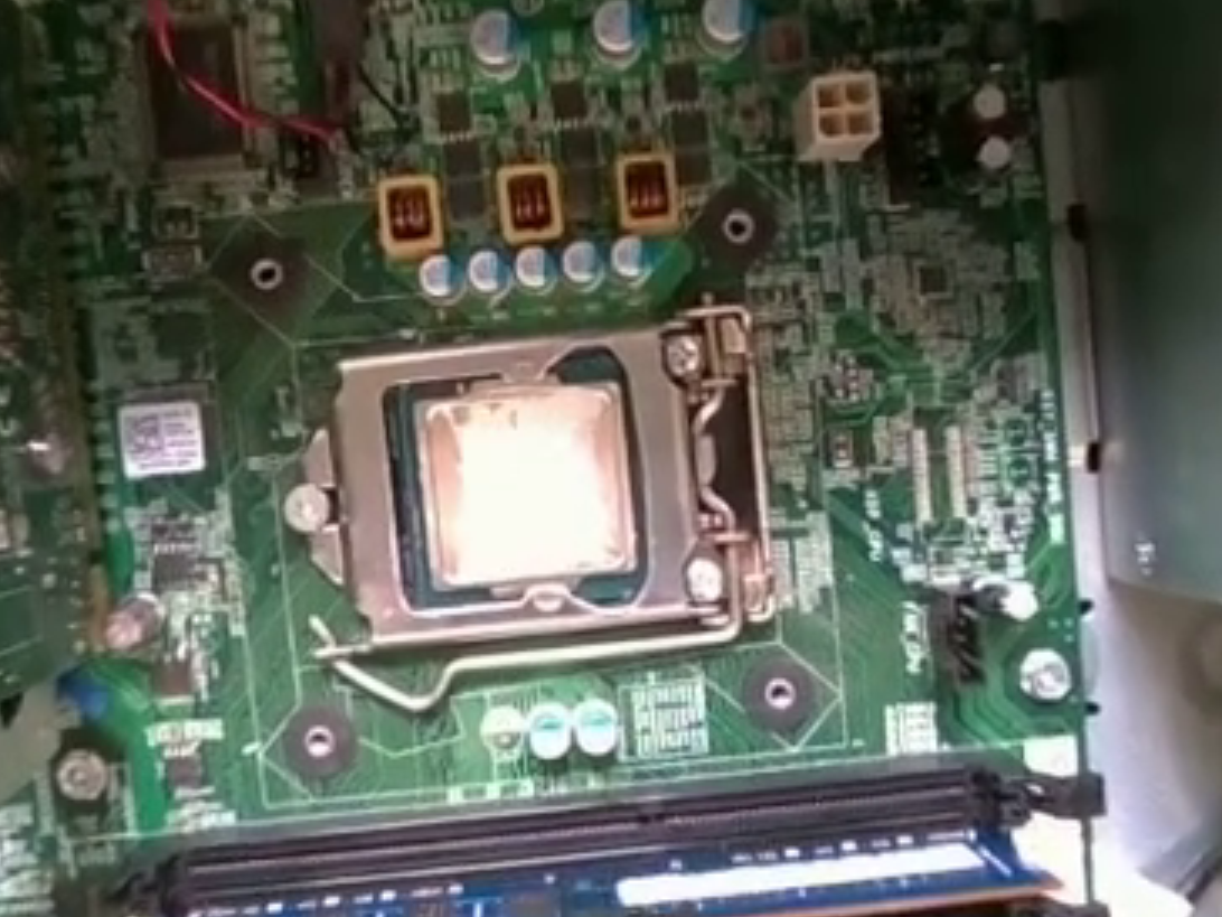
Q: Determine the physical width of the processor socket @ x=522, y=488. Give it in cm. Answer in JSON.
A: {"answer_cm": 5}
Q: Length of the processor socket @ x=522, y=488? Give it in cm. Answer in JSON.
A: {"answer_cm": 7}
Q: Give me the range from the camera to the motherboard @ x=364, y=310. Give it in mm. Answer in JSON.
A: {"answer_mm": 210}
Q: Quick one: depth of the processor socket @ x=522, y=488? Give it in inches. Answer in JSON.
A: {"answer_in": 8}
